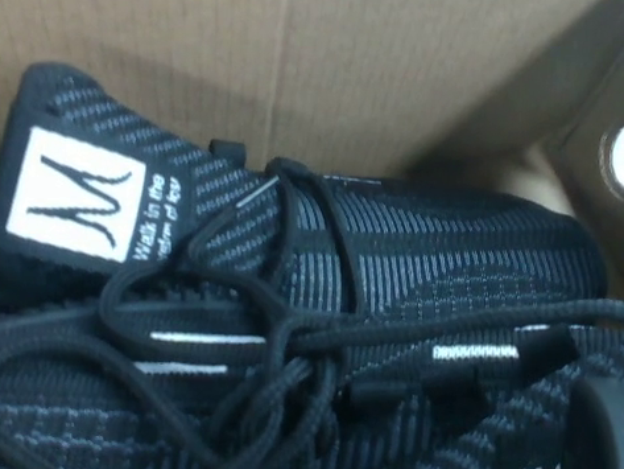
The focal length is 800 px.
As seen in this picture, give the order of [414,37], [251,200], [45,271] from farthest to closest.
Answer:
[414,37] > [251,200] > [45,271]

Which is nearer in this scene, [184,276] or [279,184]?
[184,276]

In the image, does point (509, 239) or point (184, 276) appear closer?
point (184, 276)

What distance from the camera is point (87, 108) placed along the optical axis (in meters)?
0.189

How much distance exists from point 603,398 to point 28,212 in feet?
0.419

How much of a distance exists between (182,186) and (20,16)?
0.055m

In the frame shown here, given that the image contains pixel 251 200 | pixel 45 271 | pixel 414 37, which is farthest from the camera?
pixel 414 37

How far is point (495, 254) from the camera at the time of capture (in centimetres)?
25.3

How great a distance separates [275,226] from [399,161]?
0.323 ft

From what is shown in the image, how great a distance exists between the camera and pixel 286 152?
0.917 ft

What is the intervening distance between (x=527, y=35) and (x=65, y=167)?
0.160 m

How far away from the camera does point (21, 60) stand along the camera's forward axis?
209mm

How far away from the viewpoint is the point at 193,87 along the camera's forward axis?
236 mm

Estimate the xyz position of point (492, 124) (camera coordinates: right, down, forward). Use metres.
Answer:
(0.069, -0.042, 0.308)

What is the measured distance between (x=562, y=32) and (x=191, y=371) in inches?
6.87

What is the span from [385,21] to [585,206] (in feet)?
0.443

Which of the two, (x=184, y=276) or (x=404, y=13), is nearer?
(x=184, y=276)

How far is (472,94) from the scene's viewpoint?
0.938 ft

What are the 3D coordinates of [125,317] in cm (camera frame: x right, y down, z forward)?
(-4.2, 1.9, 18.0)

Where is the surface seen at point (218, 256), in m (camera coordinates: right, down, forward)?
(-0.024, 0.006, 0.207)

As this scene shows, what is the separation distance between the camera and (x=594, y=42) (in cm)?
28.0

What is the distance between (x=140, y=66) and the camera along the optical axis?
0.223 metres

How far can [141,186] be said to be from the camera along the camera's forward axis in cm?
19.3
